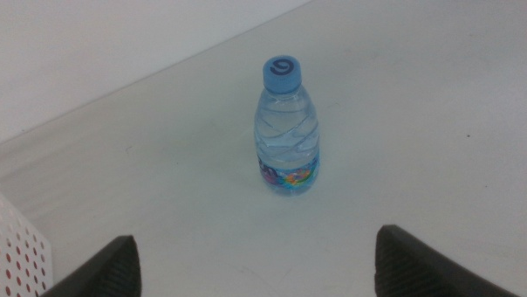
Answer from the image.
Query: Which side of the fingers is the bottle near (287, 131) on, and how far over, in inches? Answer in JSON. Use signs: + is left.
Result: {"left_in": -1.3}
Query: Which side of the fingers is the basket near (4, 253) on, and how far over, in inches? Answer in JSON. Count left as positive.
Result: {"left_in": 8.4}
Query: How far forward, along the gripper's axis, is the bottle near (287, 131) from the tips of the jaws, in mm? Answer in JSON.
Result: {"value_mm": 256}
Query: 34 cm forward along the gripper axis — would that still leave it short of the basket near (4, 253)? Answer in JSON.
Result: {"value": false}
